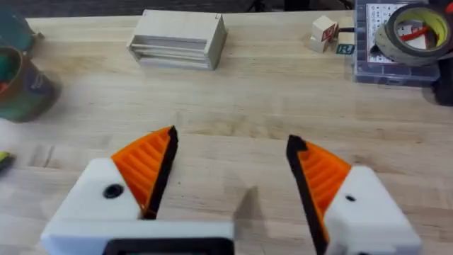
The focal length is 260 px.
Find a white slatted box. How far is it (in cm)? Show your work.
Position in the image: (178, 38)
Edges: (133, 35), (224, 42)
Size in the image = √((224 − 133)² + (42 − 35)²) = 91 px
Physical size ≈ 19.5 cm
Distance = focal length × physical size ÷ size in the image = 260 × 19.5 ÷ 91 = 55.7 cm
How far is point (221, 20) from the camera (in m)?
0.545
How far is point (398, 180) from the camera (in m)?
0.398
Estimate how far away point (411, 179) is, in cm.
39.6
